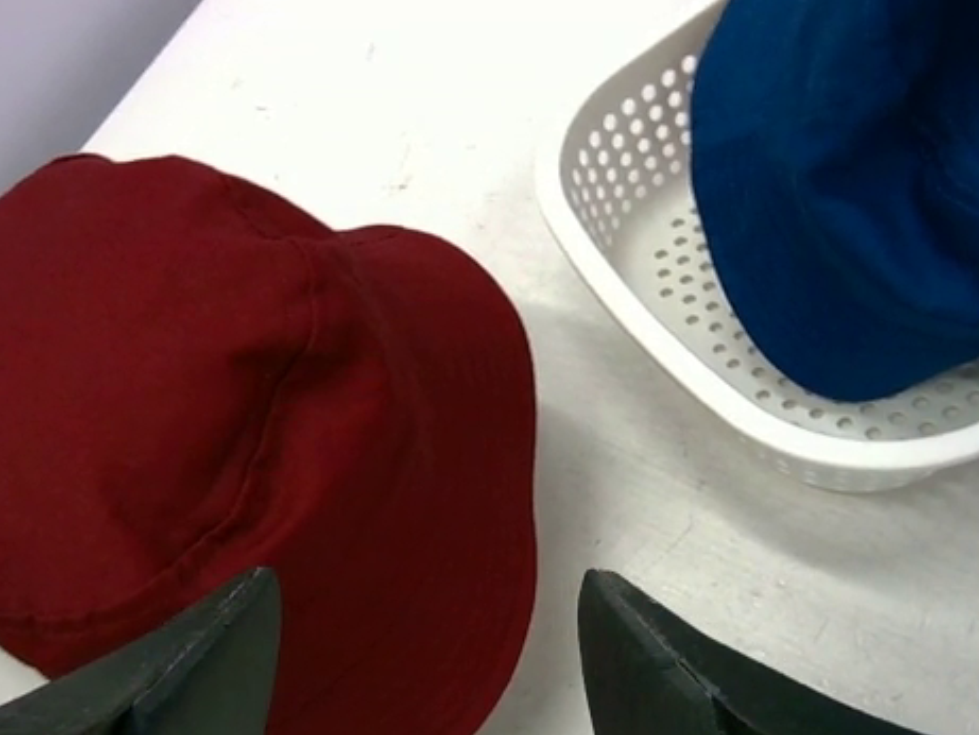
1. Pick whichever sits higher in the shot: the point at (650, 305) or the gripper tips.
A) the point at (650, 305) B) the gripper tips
A)
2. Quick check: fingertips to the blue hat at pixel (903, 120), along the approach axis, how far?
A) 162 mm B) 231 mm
A)
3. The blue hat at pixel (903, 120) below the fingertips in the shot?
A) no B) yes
A)
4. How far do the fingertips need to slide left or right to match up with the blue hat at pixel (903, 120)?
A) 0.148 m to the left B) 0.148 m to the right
B)
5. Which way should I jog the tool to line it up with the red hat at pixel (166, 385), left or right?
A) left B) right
A)
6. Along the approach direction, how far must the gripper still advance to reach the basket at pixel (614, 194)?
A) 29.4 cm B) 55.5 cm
A)
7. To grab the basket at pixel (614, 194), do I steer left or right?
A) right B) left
A)
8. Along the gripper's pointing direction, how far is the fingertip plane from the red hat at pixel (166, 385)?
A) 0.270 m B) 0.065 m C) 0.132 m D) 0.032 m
B)
